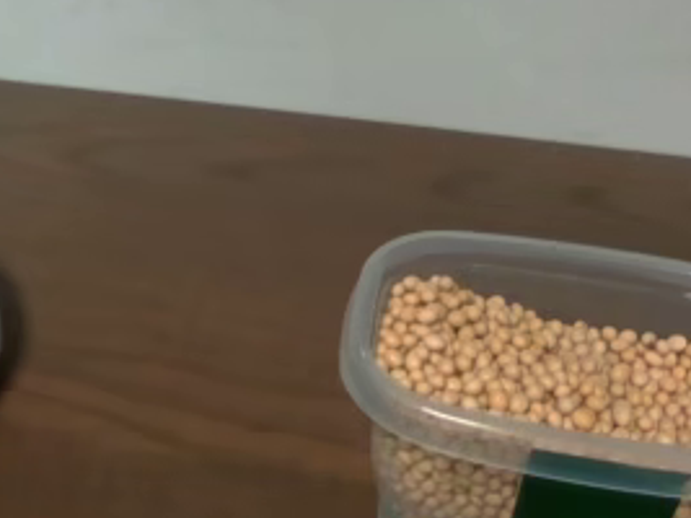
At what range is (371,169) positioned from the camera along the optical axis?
1.767 ft

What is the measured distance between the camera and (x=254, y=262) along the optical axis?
0.440 meters

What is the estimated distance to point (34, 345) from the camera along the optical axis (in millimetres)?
373

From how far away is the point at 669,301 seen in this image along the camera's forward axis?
33.0 centimetres

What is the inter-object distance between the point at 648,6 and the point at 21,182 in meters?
0.405

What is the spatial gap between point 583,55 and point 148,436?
15.15 inches

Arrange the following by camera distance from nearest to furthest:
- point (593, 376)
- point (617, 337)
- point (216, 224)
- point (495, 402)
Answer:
point (495, 402), point (593, 376), point (617, 337), point (216, 224)

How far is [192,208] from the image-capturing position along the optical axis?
483 mm

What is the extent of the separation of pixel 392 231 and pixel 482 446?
0.768 ft

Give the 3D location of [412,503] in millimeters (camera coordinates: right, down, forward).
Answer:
(22, 83, 289)

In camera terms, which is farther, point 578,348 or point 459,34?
point 459,34

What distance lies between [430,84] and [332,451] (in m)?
0.324

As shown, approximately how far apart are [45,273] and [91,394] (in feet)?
0.326

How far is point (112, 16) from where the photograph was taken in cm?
58.7

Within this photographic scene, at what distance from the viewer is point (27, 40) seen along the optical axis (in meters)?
0.606

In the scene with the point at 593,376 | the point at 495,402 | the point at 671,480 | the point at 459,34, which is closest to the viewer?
the point at 671,480

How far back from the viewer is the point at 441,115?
0.593 meters

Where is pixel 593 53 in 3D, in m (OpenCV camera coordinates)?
(0.162, -0.136, 0.556)

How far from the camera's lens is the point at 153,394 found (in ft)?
1.153

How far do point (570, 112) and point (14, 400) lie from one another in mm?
407

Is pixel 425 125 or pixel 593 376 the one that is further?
pixel 425 125

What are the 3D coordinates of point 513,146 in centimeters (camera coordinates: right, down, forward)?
(11.5, -7.8, 58.2)

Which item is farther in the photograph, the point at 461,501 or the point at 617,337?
the point at 617,337
